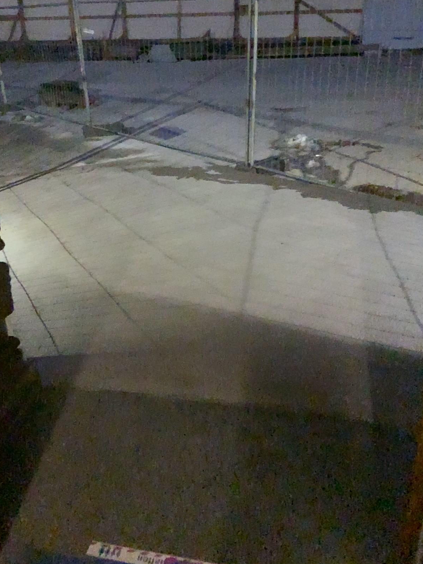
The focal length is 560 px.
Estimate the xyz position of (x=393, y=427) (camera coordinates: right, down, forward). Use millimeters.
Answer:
(682, 545, 2159)

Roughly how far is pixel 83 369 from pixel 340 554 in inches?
54.5

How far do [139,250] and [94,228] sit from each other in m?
0.68

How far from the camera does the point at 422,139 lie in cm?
480

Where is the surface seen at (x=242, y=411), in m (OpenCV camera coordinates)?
(0.12, 0.52, 2.27)

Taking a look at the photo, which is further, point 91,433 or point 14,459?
point 91,433

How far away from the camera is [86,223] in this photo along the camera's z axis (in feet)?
15.5

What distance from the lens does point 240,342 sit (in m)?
2.80

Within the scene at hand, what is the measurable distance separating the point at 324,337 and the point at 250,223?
1.97 meters

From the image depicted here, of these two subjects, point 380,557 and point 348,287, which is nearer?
point 380,557

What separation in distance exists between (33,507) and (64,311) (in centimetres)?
149

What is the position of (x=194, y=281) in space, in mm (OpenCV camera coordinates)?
(-104, -1, 3525)

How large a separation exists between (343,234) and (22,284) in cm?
236

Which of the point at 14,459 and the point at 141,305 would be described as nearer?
the point at 14,459

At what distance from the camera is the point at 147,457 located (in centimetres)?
203

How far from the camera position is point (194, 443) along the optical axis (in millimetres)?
2097

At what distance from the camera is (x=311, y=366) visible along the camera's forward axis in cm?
258

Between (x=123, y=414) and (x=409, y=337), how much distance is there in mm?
1466

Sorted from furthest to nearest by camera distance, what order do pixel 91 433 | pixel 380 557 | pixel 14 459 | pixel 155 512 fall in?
1. pixel 91 433
2. pixel 14 459
3. pixel 155 512
4. pixel 380 557

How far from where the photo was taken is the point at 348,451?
2.04m

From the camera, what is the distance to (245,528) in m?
1.74

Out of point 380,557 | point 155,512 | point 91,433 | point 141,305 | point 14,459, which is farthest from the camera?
point 141,305

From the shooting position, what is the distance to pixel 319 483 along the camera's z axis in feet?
6.24
